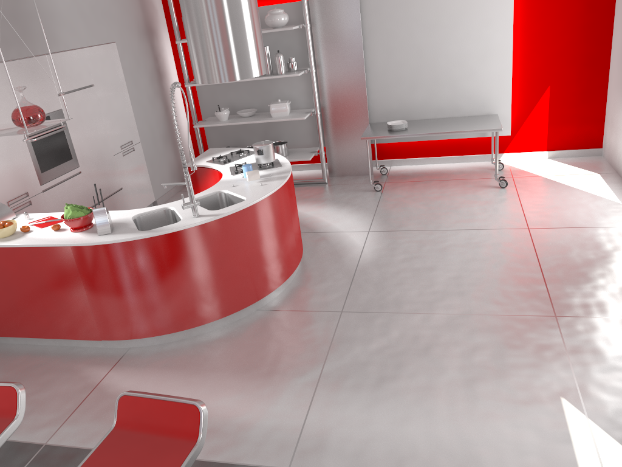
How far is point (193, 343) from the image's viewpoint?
13.0 feet

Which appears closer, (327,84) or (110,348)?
(110,348)

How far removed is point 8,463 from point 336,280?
8.59 feet

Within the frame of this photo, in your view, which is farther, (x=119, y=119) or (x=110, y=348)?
(x=119, y=119)

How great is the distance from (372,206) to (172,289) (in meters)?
2.87

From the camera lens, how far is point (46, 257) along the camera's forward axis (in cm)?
376

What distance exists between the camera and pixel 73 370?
150 inches

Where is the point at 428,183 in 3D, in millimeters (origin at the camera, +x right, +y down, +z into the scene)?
(1419, -598, 6504)

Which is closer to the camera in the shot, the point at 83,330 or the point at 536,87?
the point at 83,330

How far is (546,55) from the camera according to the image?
251 inches

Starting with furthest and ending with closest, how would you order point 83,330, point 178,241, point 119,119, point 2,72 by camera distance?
point 119,119 → point 2,72 → point 83,330 → point 178,241

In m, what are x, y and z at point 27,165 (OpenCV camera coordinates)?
(-2.56, -0.62, 4.88)

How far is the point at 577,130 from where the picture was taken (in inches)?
261

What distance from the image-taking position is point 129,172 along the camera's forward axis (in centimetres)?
640

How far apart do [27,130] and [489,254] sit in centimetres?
366

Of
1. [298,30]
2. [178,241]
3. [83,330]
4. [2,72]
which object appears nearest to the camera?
[178,241]

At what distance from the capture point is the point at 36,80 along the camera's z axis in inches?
197

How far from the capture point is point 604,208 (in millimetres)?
5232

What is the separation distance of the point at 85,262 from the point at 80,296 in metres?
0.30

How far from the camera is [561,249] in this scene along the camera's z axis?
4.58 m

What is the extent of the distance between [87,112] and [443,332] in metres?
4.29

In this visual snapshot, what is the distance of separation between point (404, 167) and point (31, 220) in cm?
463

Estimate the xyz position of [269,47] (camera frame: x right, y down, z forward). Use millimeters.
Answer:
(-493, -2198, 6380)
